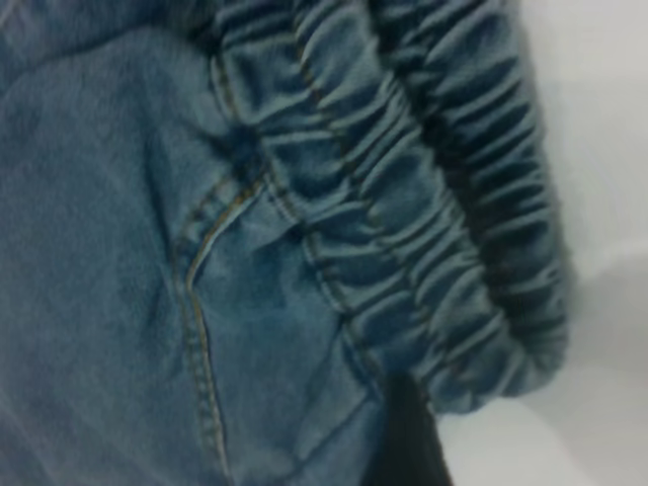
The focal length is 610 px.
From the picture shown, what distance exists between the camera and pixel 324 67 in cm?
14.8

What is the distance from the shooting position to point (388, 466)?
0.294ft

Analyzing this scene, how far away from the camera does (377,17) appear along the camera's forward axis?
0.142 meters

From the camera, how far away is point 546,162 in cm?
14.5

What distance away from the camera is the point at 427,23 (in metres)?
0.141

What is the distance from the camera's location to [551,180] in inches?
5.74

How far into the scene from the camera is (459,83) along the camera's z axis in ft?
0.472

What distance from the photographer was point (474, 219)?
15.3cm
